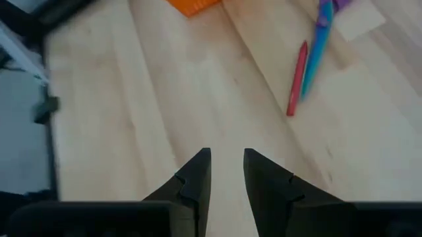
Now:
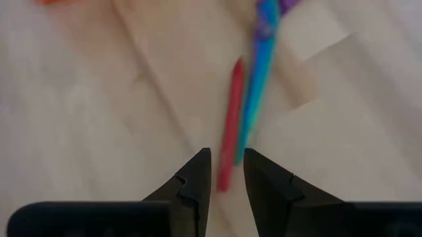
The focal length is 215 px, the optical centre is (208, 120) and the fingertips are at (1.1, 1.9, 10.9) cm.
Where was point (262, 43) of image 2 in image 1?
[320, 30]
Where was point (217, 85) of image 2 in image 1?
[289, 57]
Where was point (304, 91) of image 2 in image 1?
[348, 59]
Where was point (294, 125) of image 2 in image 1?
[339, 80]
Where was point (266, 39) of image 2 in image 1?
[324, 27]
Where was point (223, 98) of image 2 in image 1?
[293, 64]
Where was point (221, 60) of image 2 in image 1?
[291, 42]
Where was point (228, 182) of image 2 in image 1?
[295, 111]
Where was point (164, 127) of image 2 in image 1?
[257, 83]
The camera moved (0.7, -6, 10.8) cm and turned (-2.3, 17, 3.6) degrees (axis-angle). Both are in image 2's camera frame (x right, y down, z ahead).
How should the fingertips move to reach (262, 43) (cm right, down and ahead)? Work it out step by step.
Match in image 1: (320, 30)
Lens distortion: small
Without the rotation = (320, 30) rotated by (2.3, -17, -3.6) degrees = (244, 24)
Parallax in y = 24 - 43 = -19 px
Pixels from centre = 24 - 120 = -96 px
Depth = (focal length * move down - pixels from centre * move ahead) / parallax = (215 * (-6) - (-96) * 10.8) / (-19) = (-1290 - (-1036.8)) / (-19) = -253.2 / (-19) = 13.3 cm
Right of the camera = (x - centre x) * depth / focal length = (262 - 208) * 13.3 / 215 = 3.3 cm
Down from the camera = (y - centre y) * depth / focal length = (43 - 120) * 13.3 / 215 = -4.8 cm
Offset = (right, down, depth) - fingertips = (3.3, -4.8, 13.3) - (1.1, 1.9, 10.9) = (2.2, -6.7, 2.4) cm
If I closed now, would that point be between the fingertips? no
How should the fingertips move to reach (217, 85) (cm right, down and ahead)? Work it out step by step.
Match in image 1: (289, 57)
Lens distortion: small
Without the rotation = (289, 57) rotated by (2.3, -17, -3.6) degrees = (218, 49)
Parallax in y = 49 - 85 = -36 px
Pixels from centre = 49 - 120 = -71 px
Depth = (focal length * move down - pixels from centre * move ahead) / parallax = (215 * (-6) - (-71) * 10.8) / (-36) = (-1290 - (-766.8)) / (-36) = -523.2 / (-36) = 14.5 cm
Right of the camera = (x - centre x) * depth / focal length = (217 - 208) * 14.5 / 215 = 0.6 cm
Down from the camera = (y - centre y) * depth / focal length = (85 - 120) * 14.5 / 215 = -2.4 cm
Offset = (right, down, depth) - fingertips = (0.6, -2.4, 14.5) - (1.1, 1.9, 10.9) = (-0.5, -4.3, 3.6) cm
If I closed now, would that point be between the fingertips? no
